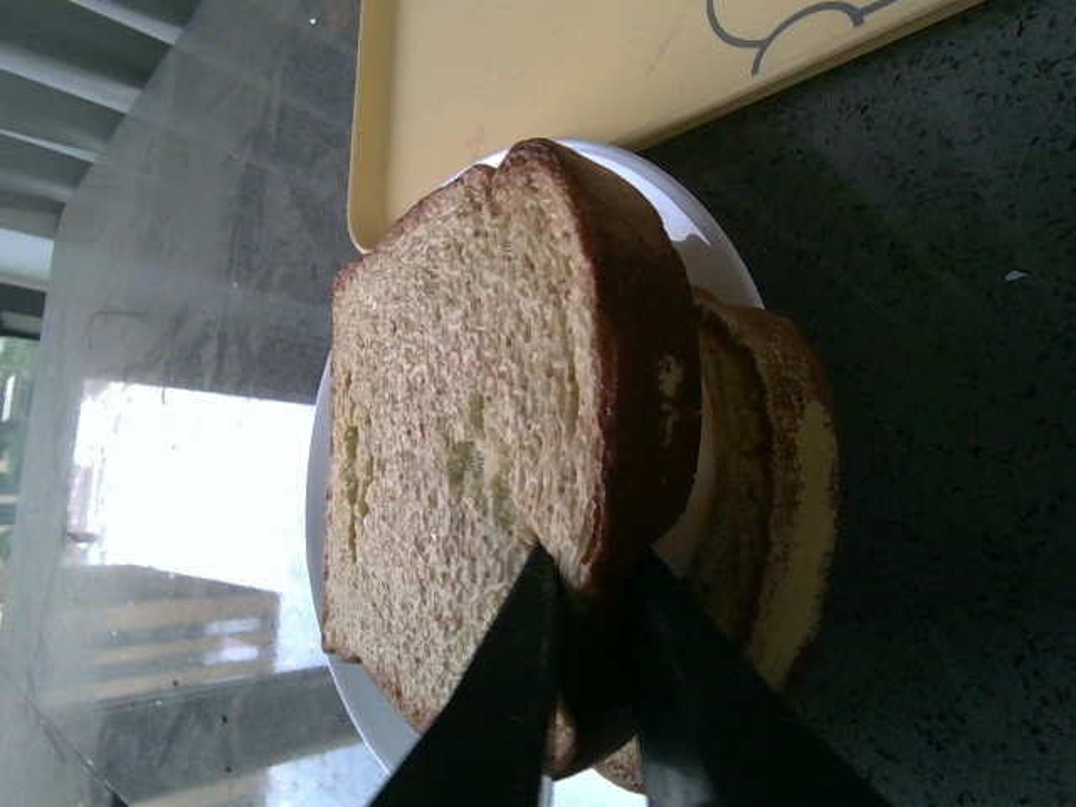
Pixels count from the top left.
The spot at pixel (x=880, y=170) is zero centimetres above the work surface.
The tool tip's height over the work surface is eight centimetres.
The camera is sixteen centimetres above the work surface.
